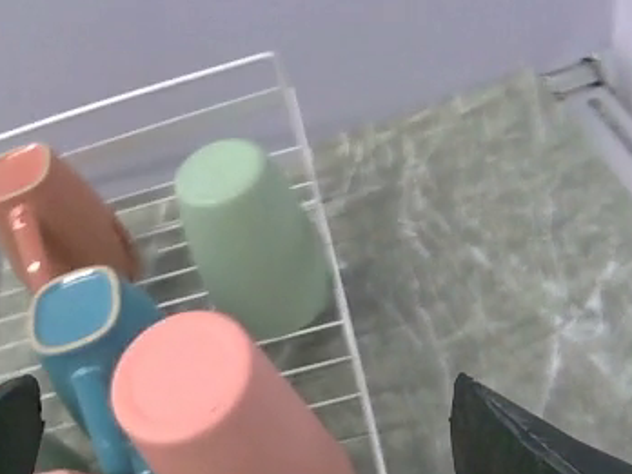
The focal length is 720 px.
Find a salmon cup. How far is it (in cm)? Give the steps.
Position in the image: (44, 213)
Edges: (5, 255), (101, 198)
Apparent size = √((101 - 5)² + (255 - 198)²) = 112 px
Real size ≈ 7.0 cm
Depth = focal length · real size / apparent size = 720 · 7.0 / 112 = 45.0 cm
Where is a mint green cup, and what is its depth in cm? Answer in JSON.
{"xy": [253, 231], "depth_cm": 36.3}
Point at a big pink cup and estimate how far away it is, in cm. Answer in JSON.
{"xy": [235, 440], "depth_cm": 25.9}
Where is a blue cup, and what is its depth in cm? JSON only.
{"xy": [98, 340], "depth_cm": 33.5}
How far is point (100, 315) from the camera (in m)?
0.345
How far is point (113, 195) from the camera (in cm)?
61.7
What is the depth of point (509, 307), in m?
0.457
